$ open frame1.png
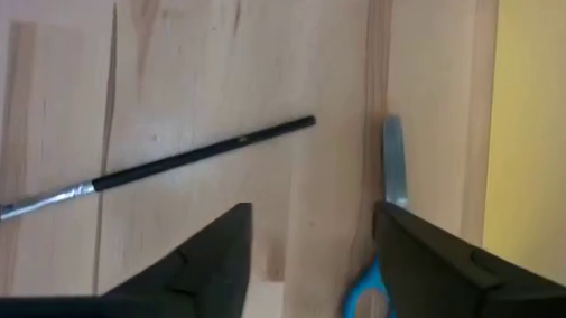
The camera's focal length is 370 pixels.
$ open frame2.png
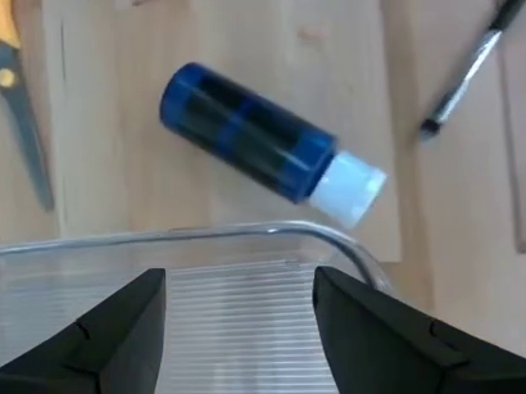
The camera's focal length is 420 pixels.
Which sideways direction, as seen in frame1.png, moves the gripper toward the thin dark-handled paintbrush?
left

